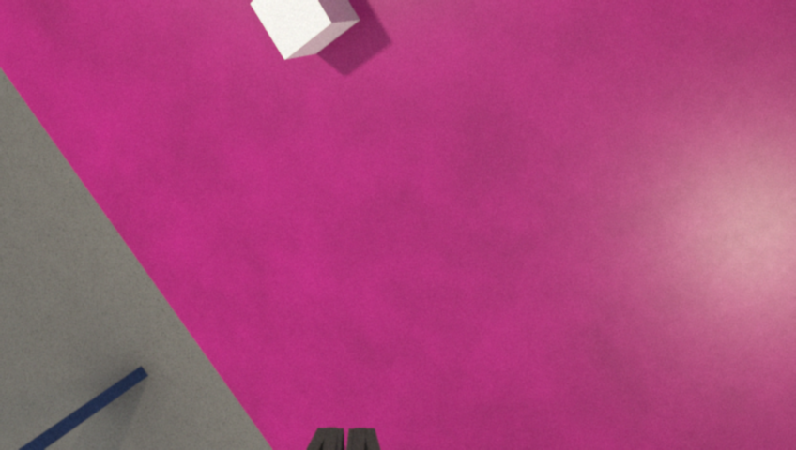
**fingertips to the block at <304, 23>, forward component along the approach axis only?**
Around 28 centimeters.

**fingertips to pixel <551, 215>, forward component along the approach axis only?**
Around 25 centimeters.

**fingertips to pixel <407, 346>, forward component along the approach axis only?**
Around 27 centimeters.

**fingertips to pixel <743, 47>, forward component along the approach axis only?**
Around 23 centimeters.

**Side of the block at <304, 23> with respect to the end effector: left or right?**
Left.

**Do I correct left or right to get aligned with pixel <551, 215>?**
Right.

